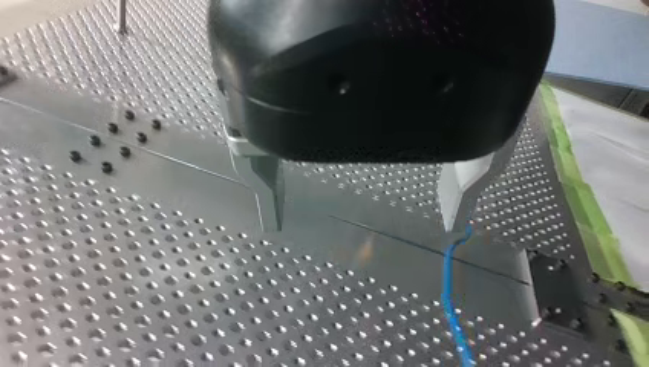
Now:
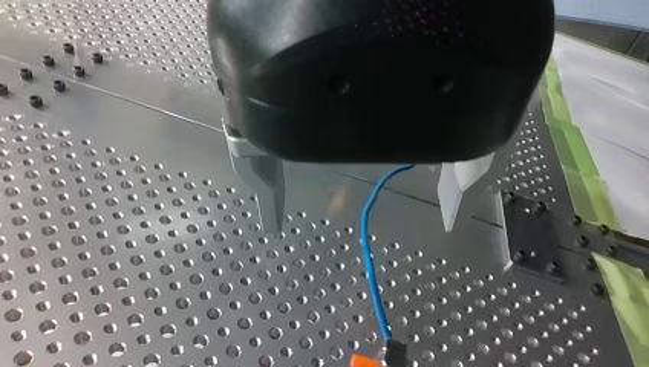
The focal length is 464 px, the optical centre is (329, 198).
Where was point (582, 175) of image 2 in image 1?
[596, 232]
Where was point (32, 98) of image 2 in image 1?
[104, 164]
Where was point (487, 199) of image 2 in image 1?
[511, 256]
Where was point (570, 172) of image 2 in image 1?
[585, 229]
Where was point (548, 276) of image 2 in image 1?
[574, 332]
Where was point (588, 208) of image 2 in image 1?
[604, 266]
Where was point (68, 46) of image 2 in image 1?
[129, 113]
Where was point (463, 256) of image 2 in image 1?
[496, 313]
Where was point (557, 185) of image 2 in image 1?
[575, 243]
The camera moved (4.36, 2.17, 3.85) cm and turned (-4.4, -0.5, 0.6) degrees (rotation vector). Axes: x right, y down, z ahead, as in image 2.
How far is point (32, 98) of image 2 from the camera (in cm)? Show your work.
Same point in image 1: (104, 164)
Lens distortion: small
With the camera's turn undone = (104, 164) rotated by (4.4, 0.5, -0.6) degrees = (107, 130)
Disparity in x = 107 − 32 = 75 px
Pixels from centre = 107 − 329 = -222 px
Depth = (focal length × move right − pixels from centre × move ahead) ÷ disparity = (464 × 4.36 − (-222) × 3.85) ÷ 75 = (2023.04 − (-854.7)) ÷ 75 = 2877.74 ÷ 75 = 38.4 cm
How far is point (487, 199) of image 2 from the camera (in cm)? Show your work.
Same point in image 1: (511, 256)
Lens distortion: small
With the camera's turn undone = (511, 256) rotated by (4.4, 0.5, -0.6) degrees = (515, 218)
Disparity in x = 515 − 487 = 28 px
Pixels from centre = 515 − 329 = 186 px
Depth = (focal length × move right − pixels from centre × move ahead) ÷ disparity = (464 × 4.36 − 186 × 3.85) ÷ 28 = (2023.04 − 716.1) ÷ 28 = 1306.94 ÷ 28 = 46.7 cm
